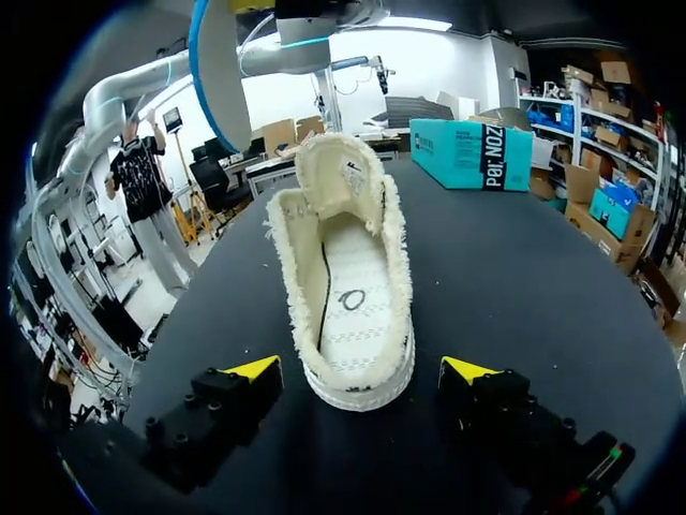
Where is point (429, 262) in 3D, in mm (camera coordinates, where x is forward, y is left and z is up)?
(235, -78, 12)

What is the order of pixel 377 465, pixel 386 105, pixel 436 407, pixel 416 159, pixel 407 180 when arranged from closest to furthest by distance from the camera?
pixel 377 465 → pixel 436 407 → pixel 407 180 → pixel 416 159 → pixel 386 105

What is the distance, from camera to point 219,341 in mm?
182

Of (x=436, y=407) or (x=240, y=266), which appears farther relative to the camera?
(x=240, y=266)

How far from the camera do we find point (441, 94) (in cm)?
219.4

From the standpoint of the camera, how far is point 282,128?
1.437 meters

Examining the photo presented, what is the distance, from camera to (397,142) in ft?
4.037

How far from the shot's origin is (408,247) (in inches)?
10.33

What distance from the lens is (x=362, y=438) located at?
11.2cm

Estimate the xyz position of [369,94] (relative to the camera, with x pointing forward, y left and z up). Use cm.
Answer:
(221.1, -15.3, 227.2)

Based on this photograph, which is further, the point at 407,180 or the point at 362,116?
the point at 362,116

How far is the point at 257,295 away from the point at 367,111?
3008mm

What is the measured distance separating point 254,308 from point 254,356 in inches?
2.37

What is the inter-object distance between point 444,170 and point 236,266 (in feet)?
1.363

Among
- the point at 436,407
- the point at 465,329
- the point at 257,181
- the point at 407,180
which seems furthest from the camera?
the point at 257,181

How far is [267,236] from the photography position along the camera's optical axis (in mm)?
336

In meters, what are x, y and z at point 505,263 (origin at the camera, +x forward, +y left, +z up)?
(0.218, -0.170, 0.011)

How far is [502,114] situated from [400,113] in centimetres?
130.5

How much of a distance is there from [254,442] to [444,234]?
0.986ft

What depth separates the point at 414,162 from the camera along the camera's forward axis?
646 millimetres

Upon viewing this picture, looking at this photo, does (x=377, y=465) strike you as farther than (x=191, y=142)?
No

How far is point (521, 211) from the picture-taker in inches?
12.57

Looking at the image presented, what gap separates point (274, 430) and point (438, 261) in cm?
22.2
